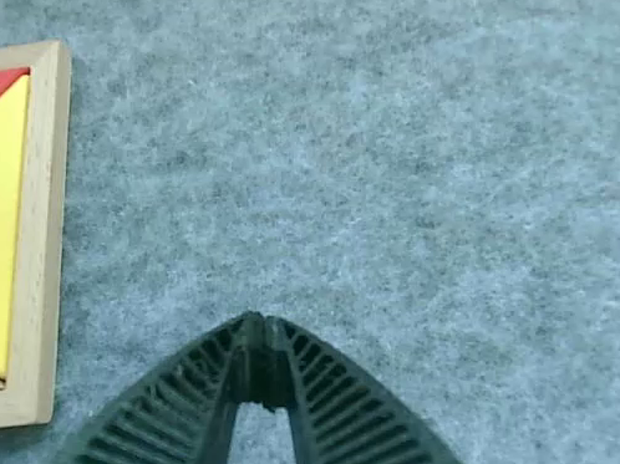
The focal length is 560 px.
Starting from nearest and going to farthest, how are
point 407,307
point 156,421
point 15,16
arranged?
point 156,421, point 407,307, point 15,16

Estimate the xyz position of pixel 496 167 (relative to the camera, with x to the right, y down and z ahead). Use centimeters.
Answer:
(5.3, -1.8, 16.0)

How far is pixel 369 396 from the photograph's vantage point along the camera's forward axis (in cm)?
9.9

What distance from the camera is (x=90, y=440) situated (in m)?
0.088

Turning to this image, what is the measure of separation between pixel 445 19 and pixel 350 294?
0.305ft

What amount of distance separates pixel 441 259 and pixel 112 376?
0.096m

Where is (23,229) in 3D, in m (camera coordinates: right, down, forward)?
(-0.084, -0.001, 0.163)

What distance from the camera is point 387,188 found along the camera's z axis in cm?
16.3

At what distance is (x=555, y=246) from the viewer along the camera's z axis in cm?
15.2

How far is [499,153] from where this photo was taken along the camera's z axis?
0.530ft

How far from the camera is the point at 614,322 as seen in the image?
145 mm

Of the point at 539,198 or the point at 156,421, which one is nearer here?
the point at 156,421

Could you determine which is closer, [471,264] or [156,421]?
[156,421]

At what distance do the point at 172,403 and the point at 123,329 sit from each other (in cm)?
6.8

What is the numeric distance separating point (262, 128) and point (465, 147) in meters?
0.061

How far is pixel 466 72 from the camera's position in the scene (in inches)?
6.72

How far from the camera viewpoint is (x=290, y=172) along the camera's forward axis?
6.60 inches

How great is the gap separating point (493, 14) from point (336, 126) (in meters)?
0.061

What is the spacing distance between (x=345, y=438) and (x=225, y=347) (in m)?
0.038

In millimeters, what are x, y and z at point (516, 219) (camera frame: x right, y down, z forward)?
(57, -3, 156)

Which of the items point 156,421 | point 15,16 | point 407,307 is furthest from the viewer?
point 15,16

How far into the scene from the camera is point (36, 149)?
0.560ft

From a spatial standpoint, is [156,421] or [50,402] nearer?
[156,421]
